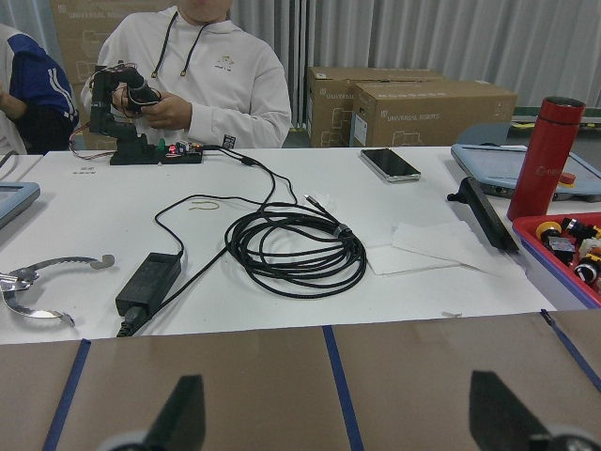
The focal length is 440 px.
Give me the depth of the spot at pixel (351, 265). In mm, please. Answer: 671 mm
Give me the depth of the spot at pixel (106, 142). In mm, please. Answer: 1047 mm
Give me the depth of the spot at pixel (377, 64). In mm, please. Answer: 3173 mm
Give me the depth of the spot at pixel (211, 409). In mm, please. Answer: 368 mm
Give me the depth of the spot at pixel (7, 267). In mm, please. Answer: 639 mm
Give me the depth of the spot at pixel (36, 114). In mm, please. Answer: 1230 mm
